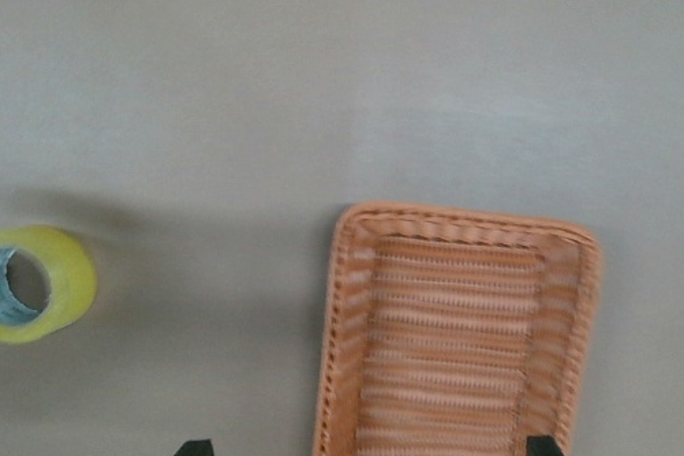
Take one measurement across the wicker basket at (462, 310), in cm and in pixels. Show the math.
Actual size ≈ 24.4 cm
Opposite edges: (323, 368), (577, 393)
Size in pixels = √((577 − 323)² + (393 − 368)²) = 255 px
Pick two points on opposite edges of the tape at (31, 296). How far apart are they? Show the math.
Actual size ≈ 10.7 cm
Opposite edges: (31, 227), (31, 340)
Size in pixels = 340 − 227 = 113 px
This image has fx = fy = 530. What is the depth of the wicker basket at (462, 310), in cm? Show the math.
Distance from the camera = focal length × actual size ÷ size in pixels = 530 × 24.4 ÷ 255 = 50.7 cm
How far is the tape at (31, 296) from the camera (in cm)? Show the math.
Distance from the camera = focal length × actual size ÷ size in pixels = 530 × 10.7 ÷ 113 = 50.2 cm
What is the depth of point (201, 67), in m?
0.508
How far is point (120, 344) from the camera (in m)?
0.551
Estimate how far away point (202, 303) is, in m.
0.544
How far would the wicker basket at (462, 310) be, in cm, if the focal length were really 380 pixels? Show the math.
Distance from the camera = focal length × actual size ÷ size in pixels = 380 × 24.4 ÷ 255 = 36.4 cm
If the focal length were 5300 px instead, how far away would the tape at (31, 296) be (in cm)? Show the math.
Distance from the camera = focal length × actual size ÷ size in pixels = 5300 × 10.7 ÷ 113 = 501.9 cm
